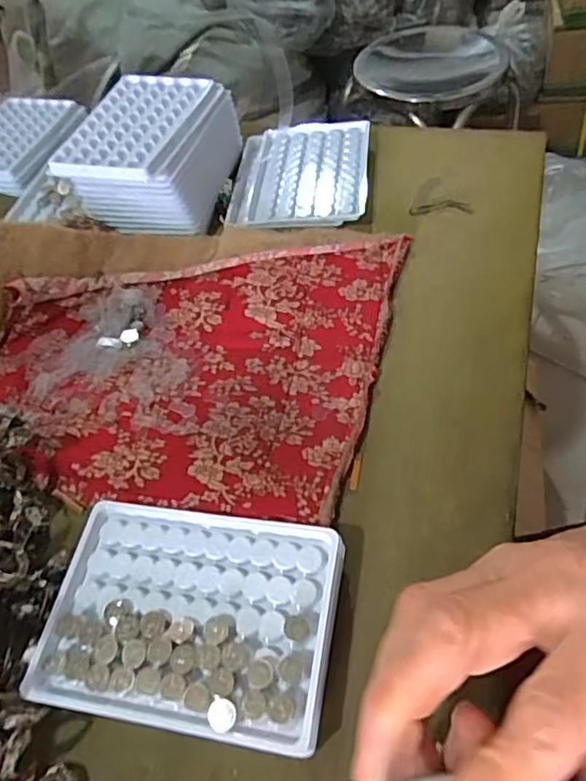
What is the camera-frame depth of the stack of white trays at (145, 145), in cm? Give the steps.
Edge pixels: (49, 159), (238, 159)
Physical span across the line of sight ~ 15.2 cm
Apparent span = 238 - 49 = 189 px
Focal length ~ 570 px
Depth = focal length * physical span / apparent span = 570 * 15.2 / 189 = 45.8 cm
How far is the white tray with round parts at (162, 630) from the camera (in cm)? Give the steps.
Edge pixels: (59, 588), (330, 648)
Physical span across the line of sight ~ 12.8 cm
Apparent span = sqrt((330 - 59)**2 + (648 - 588)**2) = 278 px
Depth = focal length * physical span / apparent span = 570 * 12.8 / 278 = 26.2 cm
